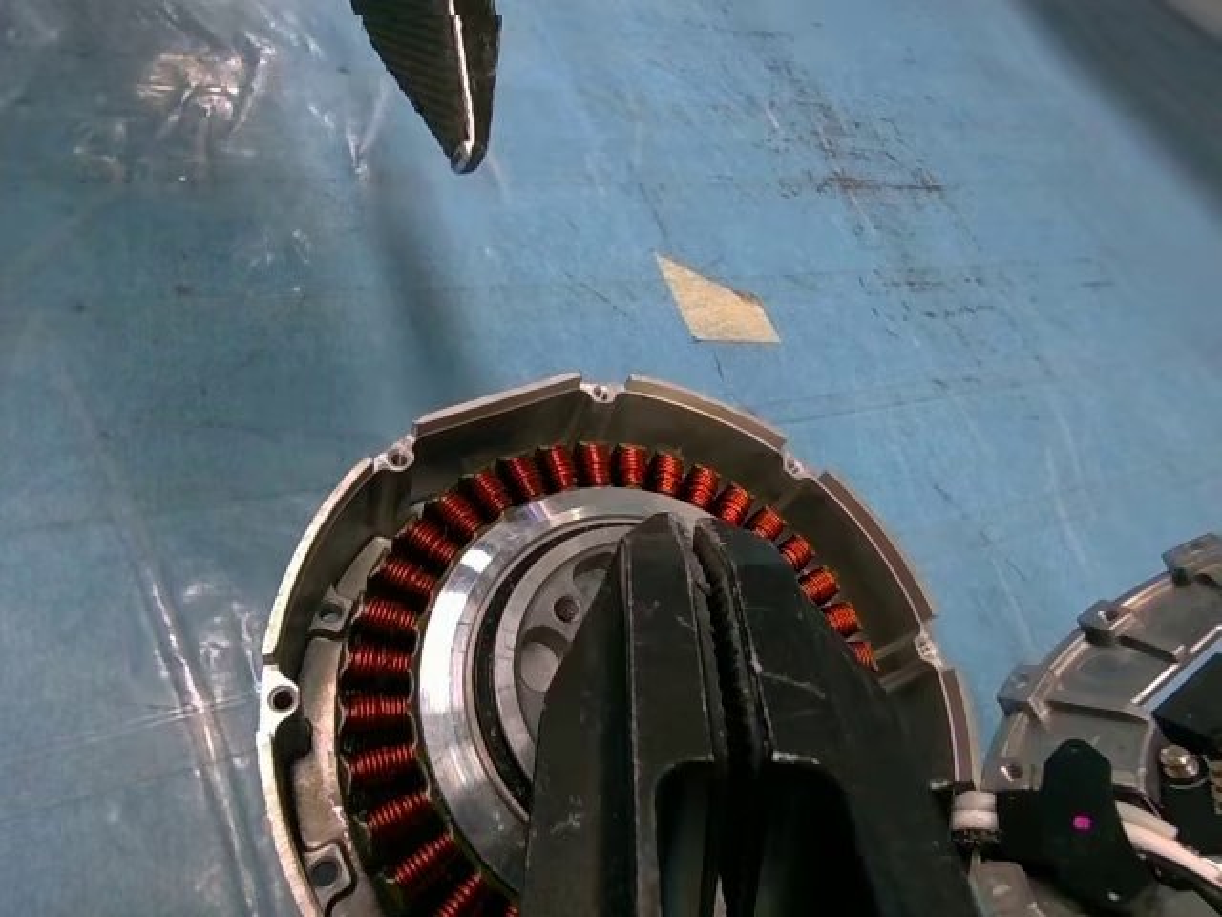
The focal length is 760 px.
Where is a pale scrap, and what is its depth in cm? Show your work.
Position in the image: (716, 302)
Endpoints: (670, 293), (778, 342)
Apparent span = √((778 - 670)² + (342 - 293)²) = 119 px
Physical span ≈ 2.9 cm
Depth = focal length · physical span / apparent span = 760 · 2.9 / 119 = 18.5 cm
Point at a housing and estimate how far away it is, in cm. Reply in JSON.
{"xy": [552, 405], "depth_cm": 11.9}
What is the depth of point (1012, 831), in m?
0.08
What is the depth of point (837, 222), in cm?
21.5
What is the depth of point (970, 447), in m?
0.18
